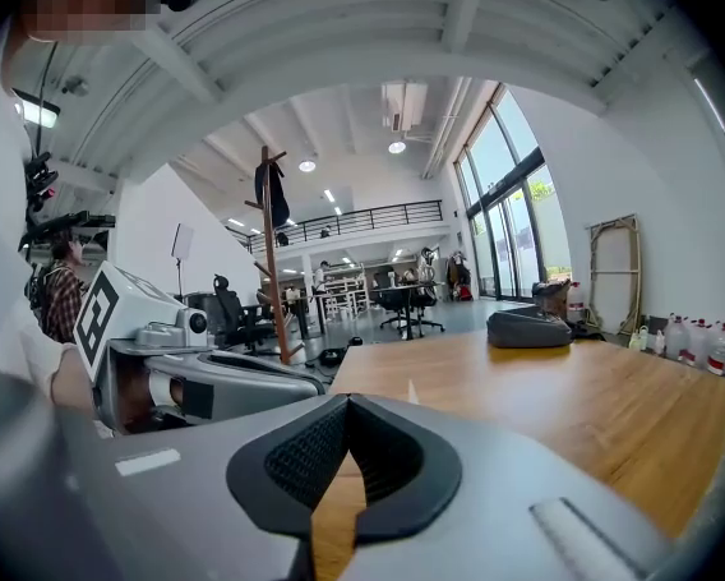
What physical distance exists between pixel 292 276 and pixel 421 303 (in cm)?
420.9

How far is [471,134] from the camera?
12.663 feet

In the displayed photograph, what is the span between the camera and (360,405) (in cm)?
8.9

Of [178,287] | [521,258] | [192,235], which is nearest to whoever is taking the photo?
[192,235]

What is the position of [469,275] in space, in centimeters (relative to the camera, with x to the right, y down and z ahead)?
(298.0, -43.9, 507.5)

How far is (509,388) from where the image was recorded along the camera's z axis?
38.0 cm

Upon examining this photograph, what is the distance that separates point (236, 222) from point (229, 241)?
2.250m

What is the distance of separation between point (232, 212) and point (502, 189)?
7426 mm

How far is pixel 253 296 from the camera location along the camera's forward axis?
4382 mm

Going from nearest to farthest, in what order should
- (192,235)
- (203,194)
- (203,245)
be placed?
(192,235), (203,245), (203,194)

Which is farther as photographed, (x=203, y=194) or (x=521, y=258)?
(x=203, y=194)

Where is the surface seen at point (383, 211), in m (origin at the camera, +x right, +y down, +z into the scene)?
(0.663, -2.436, 5.730)

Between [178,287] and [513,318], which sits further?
[178,287]

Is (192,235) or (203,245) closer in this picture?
(192,235)

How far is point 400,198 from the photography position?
225.03 inches

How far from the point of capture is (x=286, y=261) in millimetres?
5713

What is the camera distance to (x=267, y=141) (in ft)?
13.429

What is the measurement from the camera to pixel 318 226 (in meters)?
5.759

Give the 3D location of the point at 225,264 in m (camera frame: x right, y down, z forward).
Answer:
(-2.844, -0.555, 3.462)

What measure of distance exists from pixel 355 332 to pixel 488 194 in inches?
173.44

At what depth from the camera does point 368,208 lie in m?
5.696

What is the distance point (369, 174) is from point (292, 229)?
9.752 feet

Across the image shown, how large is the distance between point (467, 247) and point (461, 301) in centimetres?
159.5
